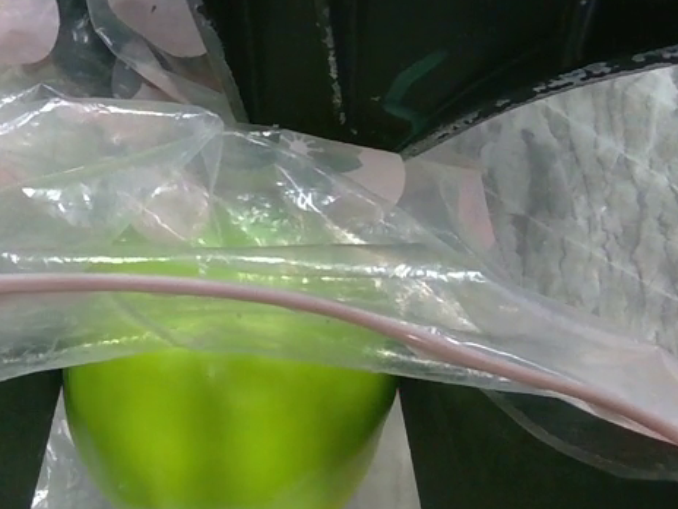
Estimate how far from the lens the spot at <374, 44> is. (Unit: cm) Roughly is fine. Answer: Close to 11 cm.
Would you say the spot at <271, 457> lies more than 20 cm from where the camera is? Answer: No
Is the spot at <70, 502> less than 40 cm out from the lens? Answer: Yes
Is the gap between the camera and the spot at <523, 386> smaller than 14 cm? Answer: Yes
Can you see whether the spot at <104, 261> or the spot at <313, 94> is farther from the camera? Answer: It's the spot at <313, 94>.
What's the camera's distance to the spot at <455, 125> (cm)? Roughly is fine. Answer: 12 cm.
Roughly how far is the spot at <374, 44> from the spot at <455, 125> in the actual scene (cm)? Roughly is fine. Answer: Roughly 2 cm.
